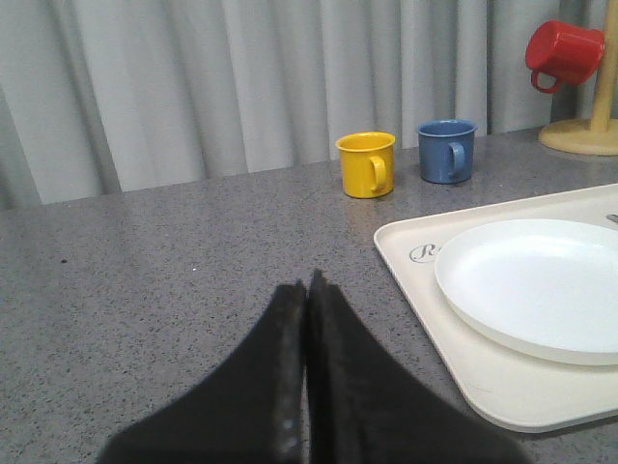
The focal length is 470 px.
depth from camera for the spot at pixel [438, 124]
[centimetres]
65.8 centimetres
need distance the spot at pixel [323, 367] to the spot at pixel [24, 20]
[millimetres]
733 millimetres
